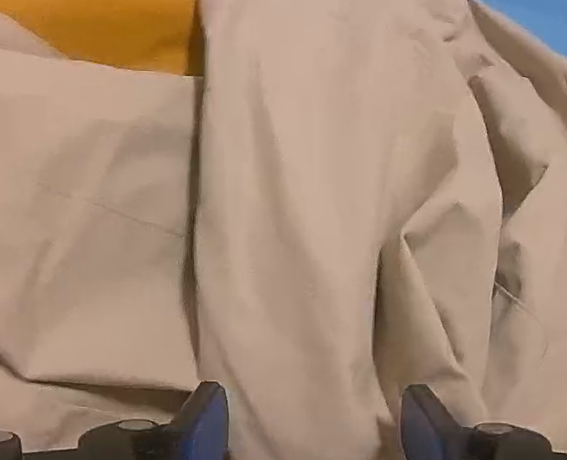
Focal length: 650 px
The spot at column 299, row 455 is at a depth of 16.6 cm.
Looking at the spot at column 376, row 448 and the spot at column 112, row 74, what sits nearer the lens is the spot at column 376, row 448.
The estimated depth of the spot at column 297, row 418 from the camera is 16.8 cm.
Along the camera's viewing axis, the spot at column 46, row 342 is 19.4 cm out.
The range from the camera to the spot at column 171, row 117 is 22.4 cm.
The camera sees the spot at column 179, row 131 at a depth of 22.3 cm.
